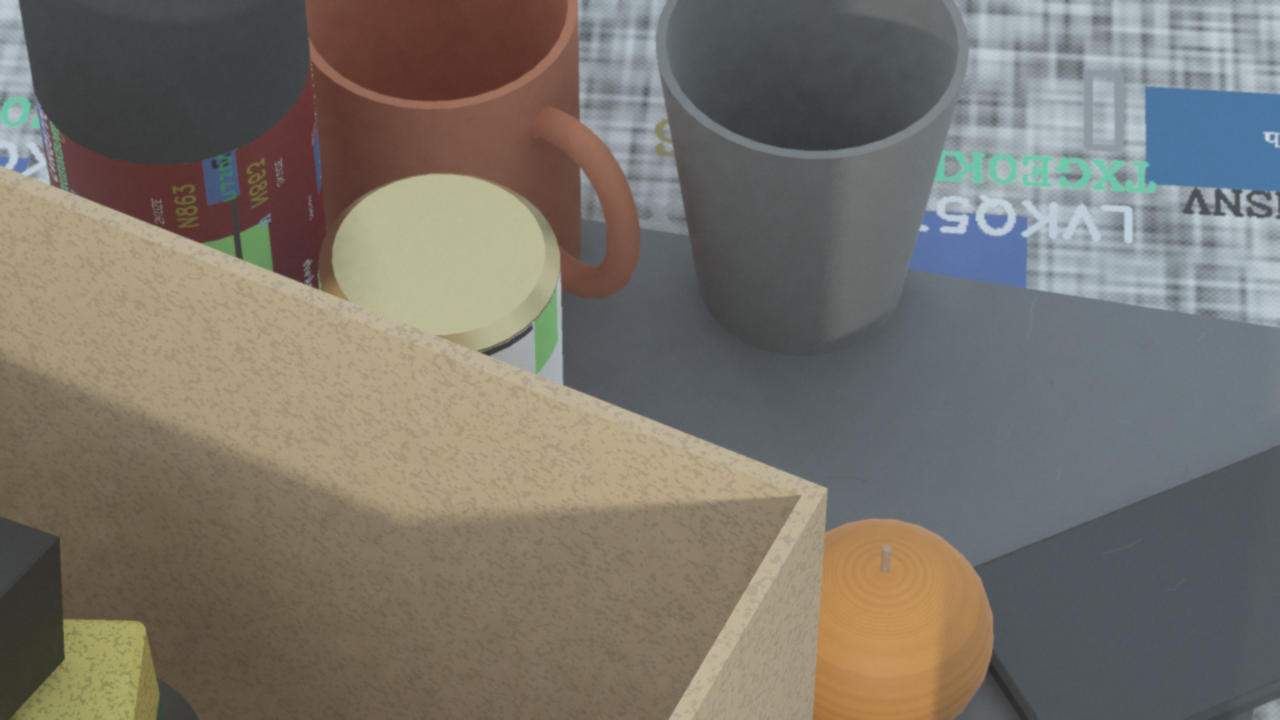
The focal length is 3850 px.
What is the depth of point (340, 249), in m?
1.048
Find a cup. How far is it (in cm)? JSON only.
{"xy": [799, 212], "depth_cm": 111.7}
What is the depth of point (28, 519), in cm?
104.6
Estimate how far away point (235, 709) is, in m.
1.069
